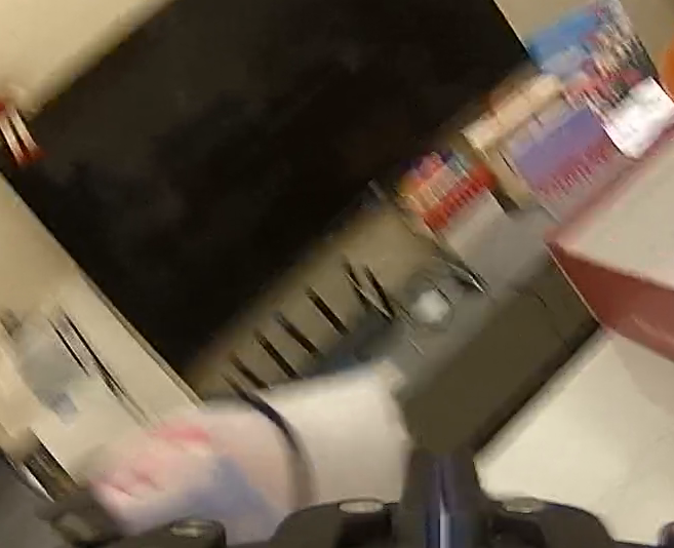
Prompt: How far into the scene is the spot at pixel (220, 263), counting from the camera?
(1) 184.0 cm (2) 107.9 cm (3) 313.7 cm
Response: 1

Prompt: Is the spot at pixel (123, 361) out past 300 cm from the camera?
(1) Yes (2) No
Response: 2

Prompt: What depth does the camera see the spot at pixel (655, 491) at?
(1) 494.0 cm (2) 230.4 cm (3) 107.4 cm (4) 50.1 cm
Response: 4

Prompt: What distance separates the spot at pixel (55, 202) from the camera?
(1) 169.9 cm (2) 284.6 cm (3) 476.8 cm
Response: 1

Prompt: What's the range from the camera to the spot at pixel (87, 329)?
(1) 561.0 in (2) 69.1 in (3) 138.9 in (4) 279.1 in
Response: 2

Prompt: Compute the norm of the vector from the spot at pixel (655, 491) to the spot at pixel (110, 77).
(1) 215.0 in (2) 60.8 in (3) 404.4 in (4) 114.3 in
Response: 2

